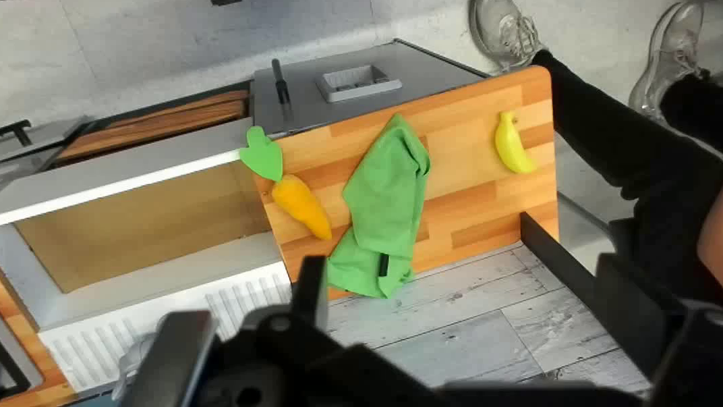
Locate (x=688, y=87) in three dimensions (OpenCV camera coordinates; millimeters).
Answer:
(733, -260, 1090)

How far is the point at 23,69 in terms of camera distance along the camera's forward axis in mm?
1016

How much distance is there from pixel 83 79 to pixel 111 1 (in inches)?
6.56

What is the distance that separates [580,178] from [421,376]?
2.261ft

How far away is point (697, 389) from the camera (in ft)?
0.28

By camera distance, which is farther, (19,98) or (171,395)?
(19,98)

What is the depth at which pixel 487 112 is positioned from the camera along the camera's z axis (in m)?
0.61

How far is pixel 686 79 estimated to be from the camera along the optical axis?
111.3 cm

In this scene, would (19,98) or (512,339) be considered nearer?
(512,339)

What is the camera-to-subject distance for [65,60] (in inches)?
40.26

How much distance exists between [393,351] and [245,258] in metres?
0.25

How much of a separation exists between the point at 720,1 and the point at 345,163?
1.12 metres

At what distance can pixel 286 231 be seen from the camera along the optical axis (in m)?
0.64

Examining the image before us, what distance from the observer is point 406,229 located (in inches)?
25.09

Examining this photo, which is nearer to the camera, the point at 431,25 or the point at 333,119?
the point at 333,119

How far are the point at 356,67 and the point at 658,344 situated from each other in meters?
0.75

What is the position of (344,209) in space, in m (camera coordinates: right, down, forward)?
(-0.022, 0.008, 0.636)

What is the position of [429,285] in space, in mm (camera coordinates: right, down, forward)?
(94, 113, 673)

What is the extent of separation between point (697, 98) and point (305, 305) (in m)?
1.21

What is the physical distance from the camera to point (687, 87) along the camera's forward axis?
1.09m

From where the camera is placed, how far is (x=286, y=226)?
639 millimetres

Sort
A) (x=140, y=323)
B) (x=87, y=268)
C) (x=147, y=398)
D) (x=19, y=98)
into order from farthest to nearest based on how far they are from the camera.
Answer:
(x=19, y=98)
(x=87, y=268)
(x=140, y=323)
(x=147, y=398)

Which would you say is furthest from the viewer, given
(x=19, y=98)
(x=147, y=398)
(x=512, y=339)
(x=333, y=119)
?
(x=19, y=98)
